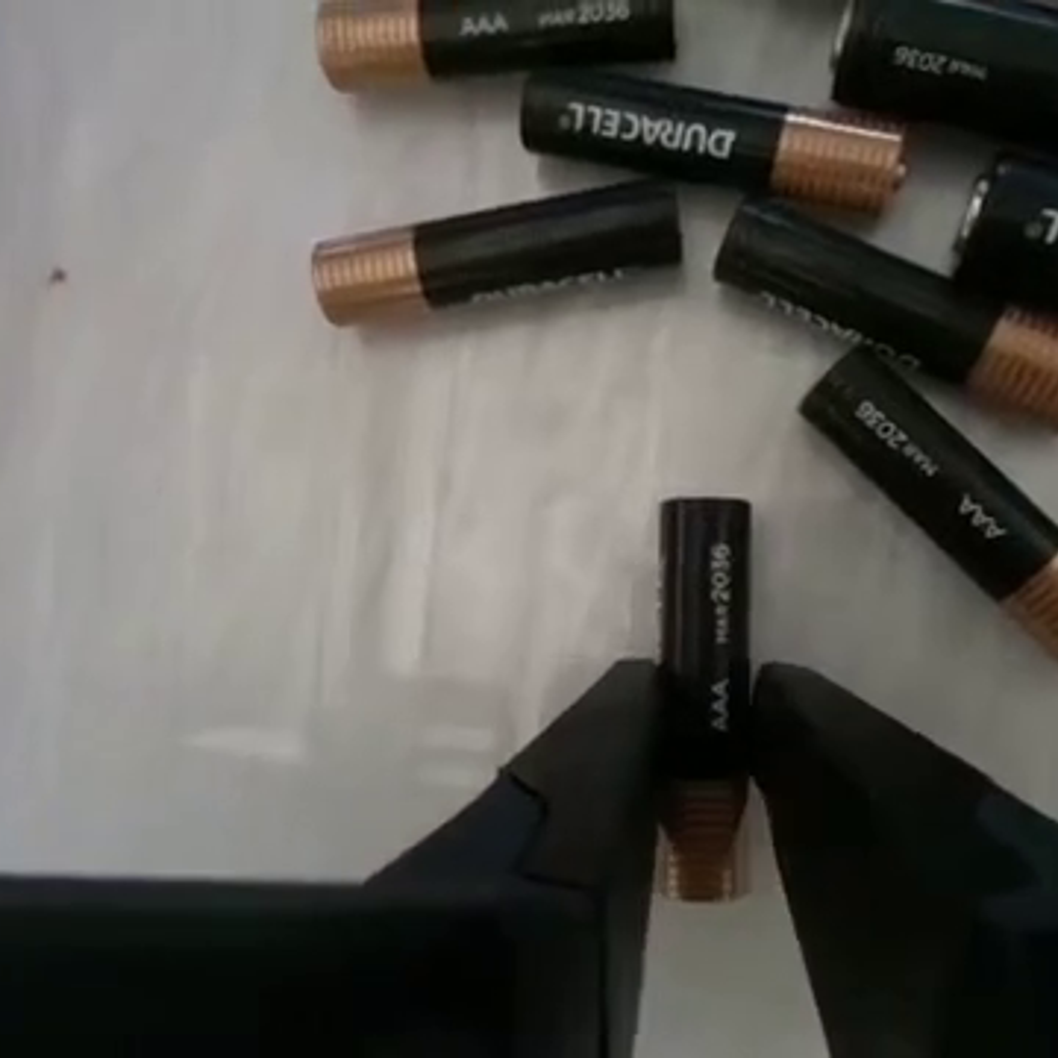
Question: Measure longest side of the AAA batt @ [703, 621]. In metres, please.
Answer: 0.038 m

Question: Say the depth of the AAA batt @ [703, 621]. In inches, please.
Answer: 3.5 in

